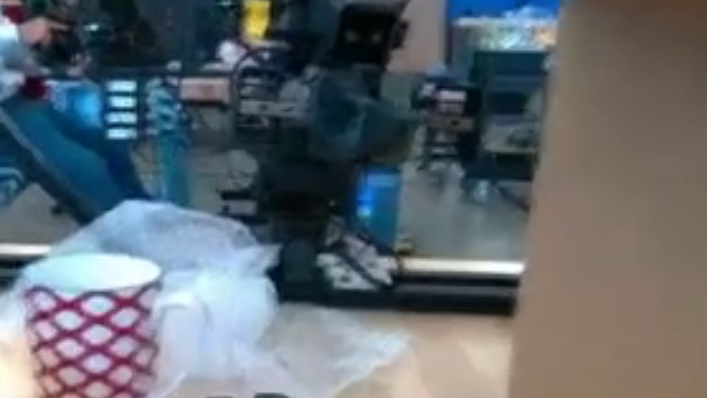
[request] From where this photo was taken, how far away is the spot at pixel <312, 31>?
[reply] approximately 62.7 cm
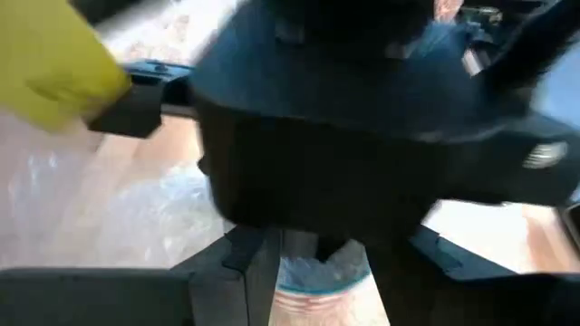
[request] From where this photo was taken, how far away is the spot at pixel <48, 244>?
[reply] approximately 23.1 cm
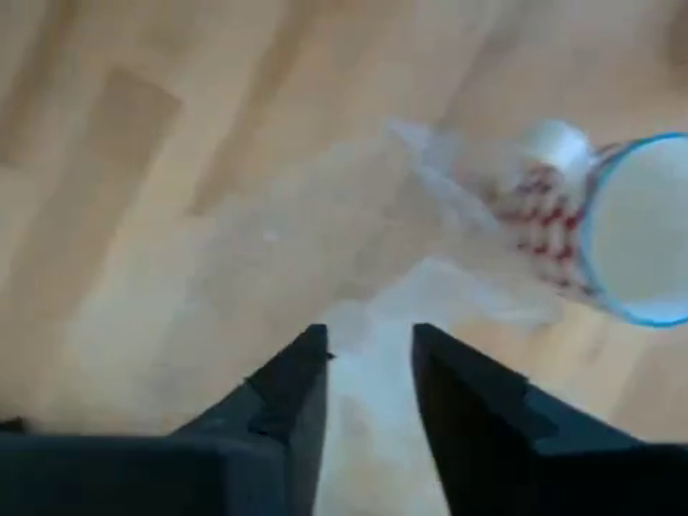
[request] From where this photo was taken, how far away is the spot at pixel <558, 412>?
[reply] approximately 6.4 cm
